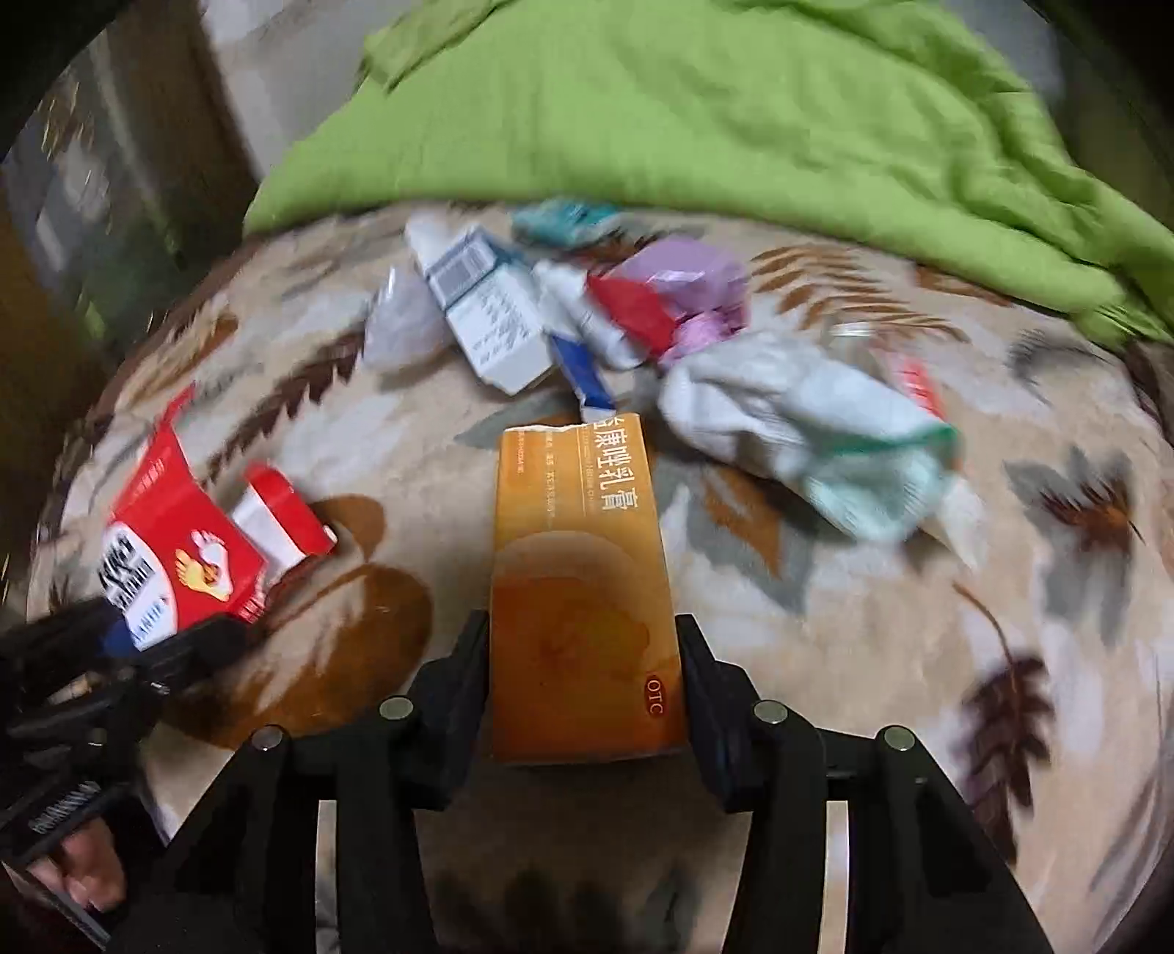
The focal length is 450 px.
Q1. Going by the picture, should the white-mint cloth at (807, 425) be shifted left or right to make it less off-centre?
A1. left

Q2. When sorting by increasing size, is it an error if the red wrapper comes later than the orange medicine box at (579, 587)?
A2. yes

